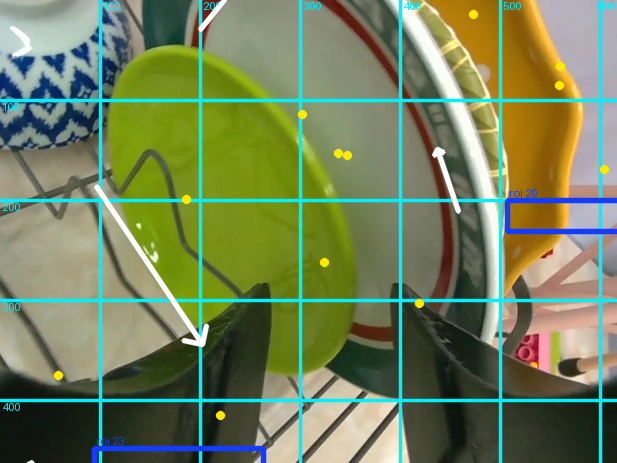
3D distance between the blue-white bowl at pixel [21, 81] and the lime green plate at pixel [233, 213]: 10 cm
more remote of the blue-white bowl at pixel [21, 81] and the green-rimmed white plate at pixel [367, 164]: The blue-white bowl
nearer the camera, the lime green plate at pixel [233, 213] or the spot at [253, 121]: The spot at [253, 121]
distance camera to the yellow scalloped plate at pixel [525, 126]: 16 cm
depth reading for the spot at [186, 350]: 9 cm
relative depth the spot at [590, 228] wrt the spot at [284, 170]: 38 cm
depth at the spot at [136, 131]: 19 cm
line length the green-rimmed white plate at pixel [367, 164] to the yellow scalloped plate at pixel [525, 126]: 7 cm
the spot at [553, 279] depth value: 39 cm
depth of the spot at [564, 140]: 15 cm
